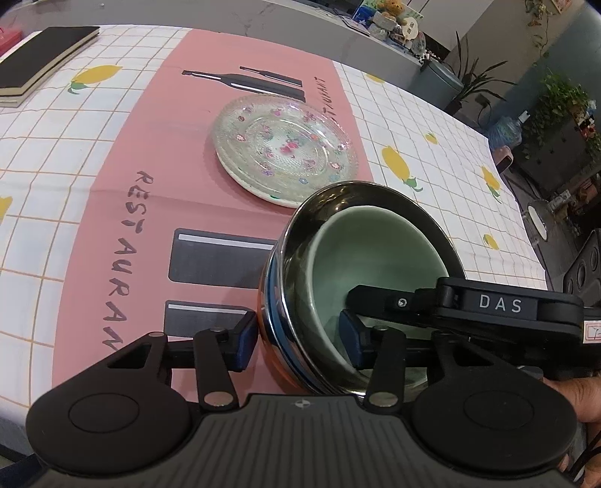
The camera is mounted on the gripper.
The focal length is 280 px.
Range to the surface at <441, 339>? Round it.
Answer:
9cm.
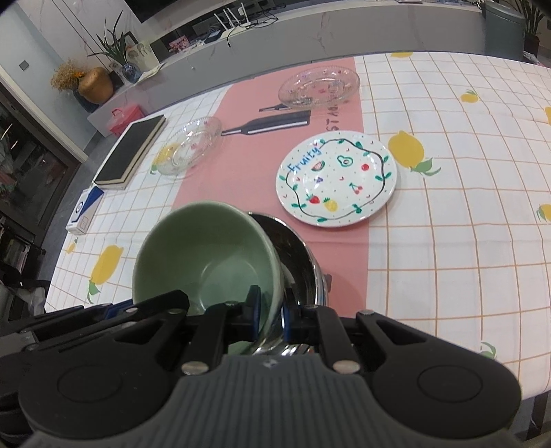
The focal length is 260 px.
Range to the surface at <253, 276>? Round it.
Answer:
16cm.
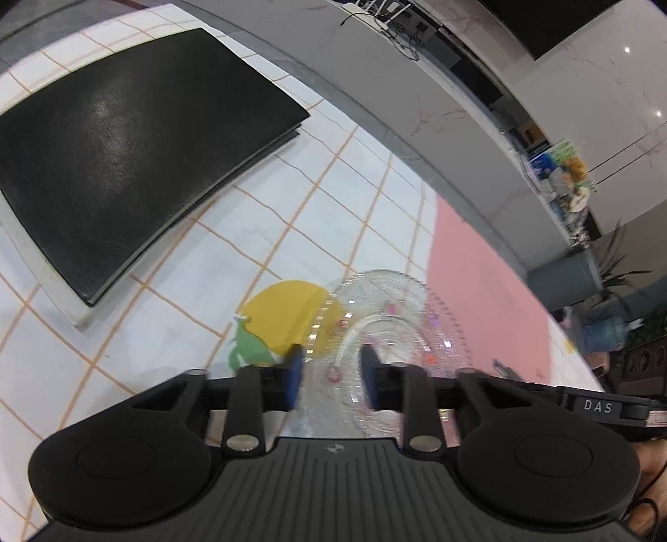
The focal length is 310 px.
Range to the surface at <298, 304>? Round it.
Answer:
18cm.
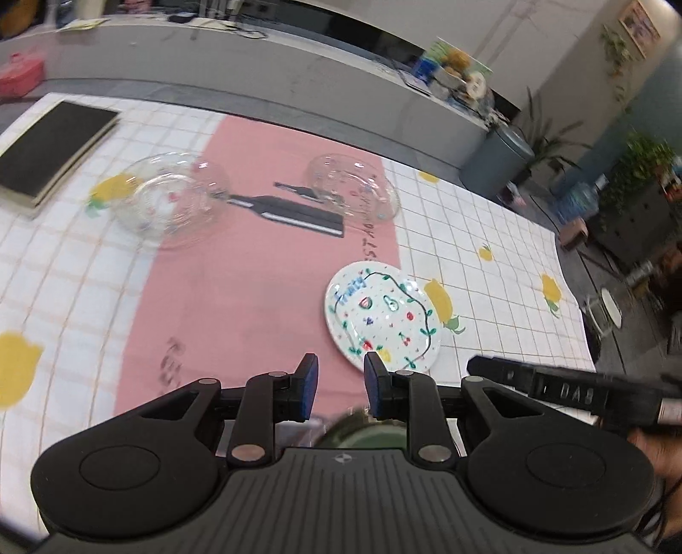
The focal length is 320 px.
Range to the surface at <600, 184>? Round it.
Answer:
177cm.
